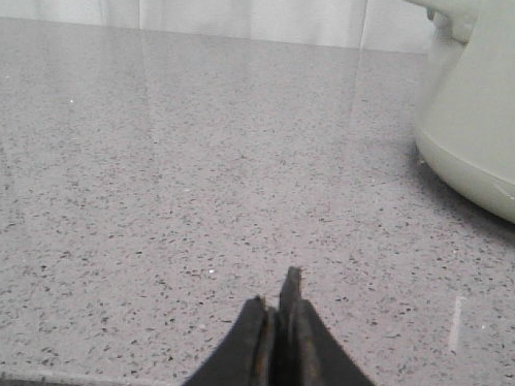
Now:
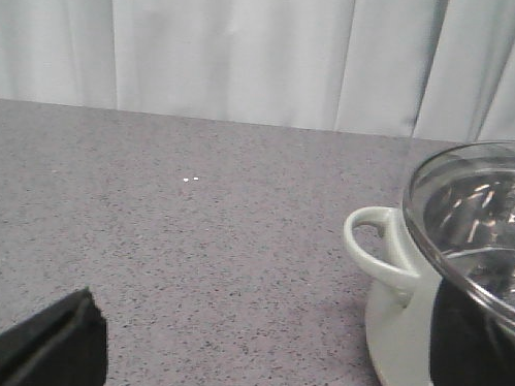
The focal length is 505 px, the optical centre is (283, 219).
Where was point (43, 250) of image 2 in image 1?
[66, 99]
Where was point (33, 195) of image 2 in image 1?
[56, 69]
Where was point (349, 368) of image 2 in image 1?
[393, 179]
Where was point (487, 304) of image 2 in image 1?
out of view
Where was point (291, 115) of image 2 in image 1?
[316, 32]
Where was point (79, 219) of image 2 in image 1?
[103, 84]
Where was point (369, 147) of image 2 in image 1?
[397, 59]
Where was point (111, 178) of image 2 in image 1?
[135, 64]
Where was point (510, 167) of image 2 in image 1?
out of view
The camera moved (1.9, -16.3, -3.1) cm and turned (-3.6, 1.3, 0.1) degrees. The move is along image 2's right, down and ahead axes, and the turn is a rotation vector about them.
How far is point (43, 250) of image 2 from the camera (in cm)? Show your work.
In image 1: (66, 99)
Lens distortion: small
With the camera's turn undone = (66, 99) rotated by (3.6, -1.3, -0.1) degrees = (48, 64)
Disparity in y = 64 - 250 = -186 px
Pixels from centre = 64 - 219 = -155 px
Depth = (focal length * move down - pixels from centre * move ahead) / disparity = (505 * (-16.3) - (-155) * (-3.1)) / (-186) = (-8231.5 - 480.5) / (-186) = -8712 / (-186) = 46.8 cm
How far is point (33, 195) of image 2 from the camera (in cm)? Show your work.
In image 1: (56, 69)
Lens distortion: small
With the camera's turn undone = (56, 69) rotated by (3.6, -1.3, -0.1) degrees = (37, 32)
Disparity in y = 32 - 195 = -163 px
Pixels from centre = 32 - 219 = -187 px
Depth = (focal length * move down - pixels from centre * move ahead) / disparity = (505 * (-16.3) - (-187) * (-3.1)) / (-163) = (-8231.5 - 579.7) / (-163) = -8811.2 / (-163) = 54.1 cm
